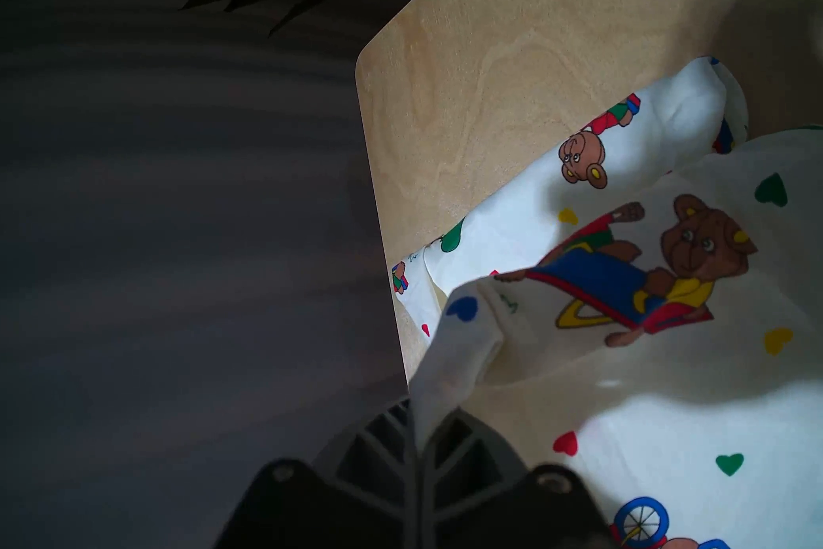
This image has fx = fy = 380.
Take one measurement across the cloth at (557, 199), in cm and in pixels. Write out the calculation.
Physical size ≈ 20.8 cm
Edge pixels: (398, 300), (738, 85)
Size in pixels = sqrt((738 - 398)^2 + (300 - 85)^2) = 402 px
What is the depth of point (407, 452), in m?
0.09
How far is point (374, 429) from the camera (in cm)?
9.9
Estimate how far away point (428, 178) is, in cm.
26.2
